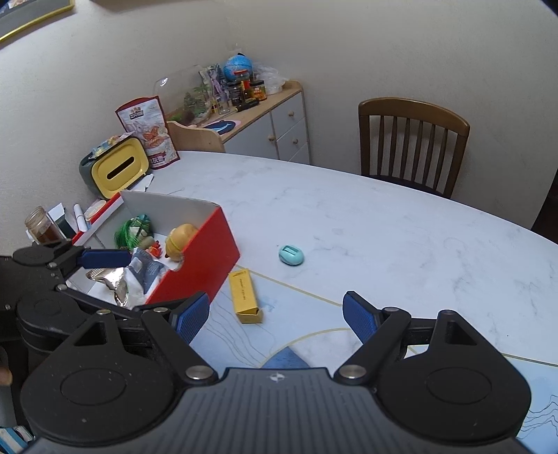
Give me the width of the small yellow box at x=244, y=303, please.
about 1.2 inches
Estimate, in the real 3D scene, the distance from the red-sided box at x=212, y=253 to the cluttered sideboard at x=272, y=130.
about 29.2 inches
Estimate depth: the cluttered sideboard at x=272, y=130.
about 38.1 inches
